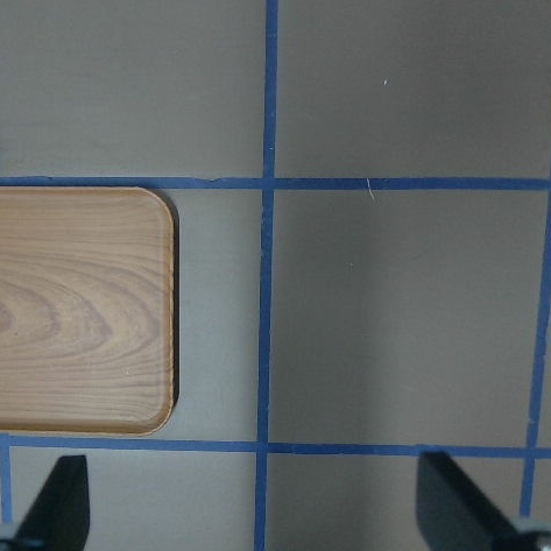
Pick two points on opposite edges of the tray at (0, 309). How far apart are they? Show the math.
True size ≈ 22.5 cm
Edges: (1, 429), (3, 188)
Size in pixels = √((3 - 1)² + (429 - 188)²) = 241 px
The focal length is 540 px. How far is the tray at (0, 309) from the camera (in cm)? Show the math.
Depth = focal length · true size / size in pixels = 540 · 22.5 / 241 = 50.4 cm
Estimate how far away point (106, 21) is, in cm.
45.7
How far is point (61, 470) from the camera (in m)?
0.14
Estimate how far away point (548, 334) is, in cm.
47.4
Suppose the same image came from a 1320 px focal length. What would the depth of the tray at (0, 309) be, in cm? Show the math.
Depth = focal length · true size / size in pixels = 1320 · 22.5 / 241 = 123.2 cm
